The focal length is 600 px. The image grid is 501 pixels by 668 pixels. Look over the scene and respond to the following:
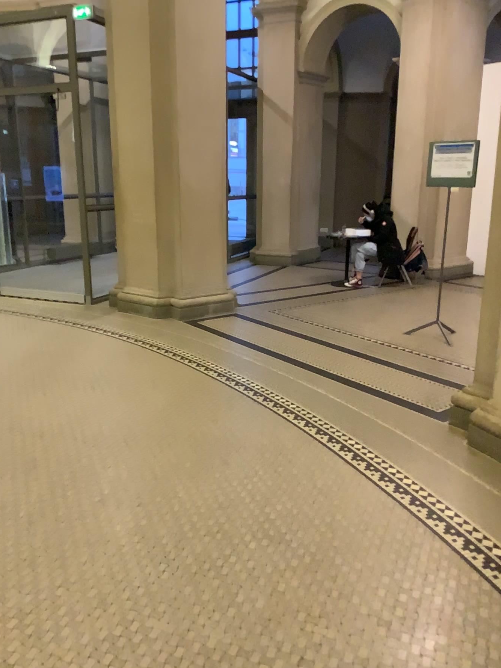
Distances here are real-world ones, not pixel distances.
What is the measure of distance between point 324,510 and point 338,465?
0.46 meters

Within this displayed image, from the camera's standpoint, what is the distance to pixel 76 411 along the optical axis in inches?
153

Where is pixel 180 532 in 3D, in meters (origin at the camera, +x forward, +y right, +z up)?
(2.60, -0.30, -0.86)

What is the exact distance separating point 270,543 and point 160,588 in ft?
1.68

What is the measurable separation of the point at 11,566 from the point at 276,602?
41.1 inches

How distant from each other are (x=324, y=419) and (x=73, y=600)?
202 centimetres

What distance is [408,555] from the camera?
247 centimetres

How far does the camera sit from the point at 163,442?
3.47 metres

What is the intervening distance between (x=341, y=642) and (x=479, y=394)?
78.0 inches

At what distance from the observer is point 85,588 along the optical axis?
2239 mm

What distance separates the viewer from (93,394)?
13.7 ft

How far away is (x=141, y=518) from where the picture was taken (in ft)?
8.86

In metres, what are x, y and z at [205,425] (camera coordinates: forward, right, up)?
(3.72, -0.28, -0.57)

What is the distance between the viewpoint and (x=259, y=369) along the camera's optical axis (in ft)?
15.6

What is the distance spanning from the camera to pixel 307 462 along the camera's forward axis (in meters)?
3.26

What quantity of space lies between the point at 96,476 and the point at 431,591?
1.68m

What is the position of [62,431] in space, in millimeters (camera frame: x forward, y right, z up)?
(3584, -1129, -585)

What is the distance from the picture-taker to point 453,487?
301cm
